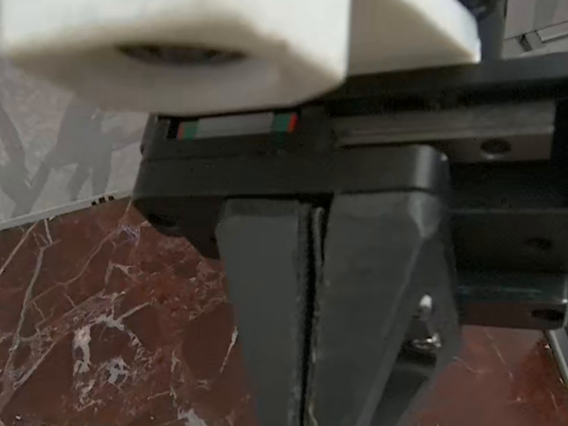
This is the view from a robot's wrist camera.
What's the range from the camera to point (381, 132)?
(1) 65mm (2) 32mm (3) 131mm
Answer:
3
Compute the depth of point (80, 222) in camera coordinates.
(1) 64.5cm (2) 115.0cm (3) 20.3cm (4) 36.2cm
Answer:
1
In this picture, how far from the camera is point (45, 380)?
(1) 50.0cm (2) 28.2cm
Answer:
1
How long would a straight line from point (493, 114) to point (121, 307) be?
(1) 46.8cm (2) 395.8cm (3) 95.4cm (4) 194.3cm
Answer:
1
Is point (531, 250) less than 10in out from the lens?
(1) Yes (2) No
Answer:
1
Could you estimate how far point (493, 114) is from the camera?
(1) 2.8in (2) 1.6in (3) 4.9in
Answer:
3
